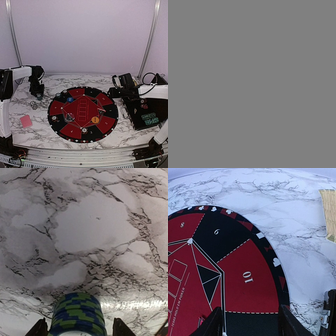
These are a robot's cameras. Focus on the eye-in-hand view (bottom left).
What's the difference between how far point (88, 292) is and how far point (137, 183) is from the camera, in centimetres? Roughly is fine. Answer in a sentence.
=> Point (88, 292) sits deeper in the scene than point (137, 183), by 2 centimeters.
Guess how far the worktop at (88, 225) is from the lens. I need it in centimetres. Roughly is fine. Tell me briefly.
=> The worktop at (88, 225) is at a depth of 9 centimeters.
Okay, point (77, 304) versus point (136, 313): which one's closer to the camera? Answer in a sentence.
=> Of point (77, 304) and point (136, 313), the camera is closer to point (77, 304).
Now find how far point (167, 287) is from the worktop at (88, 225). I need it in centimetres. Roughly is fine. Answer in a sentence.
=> The straight-line distance between the worktop at (88, 225) and point (167, 287) is 9 centimeters.
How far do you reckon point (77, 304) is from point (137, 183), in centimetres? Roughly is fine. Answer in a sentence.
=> Measured in 3D, the distance from point (77, 304) to point (137, 183) is 9 centimeters.
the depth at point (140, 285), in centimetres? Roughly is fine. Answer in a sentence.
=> The distance from the camera to point (140, 285) comes out to 11 centimeters.
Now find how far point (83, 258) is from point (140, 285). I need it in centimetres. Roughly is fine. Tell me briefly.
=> distance from point (140, 285) to point (83, 258) is roughly 5 centimeters
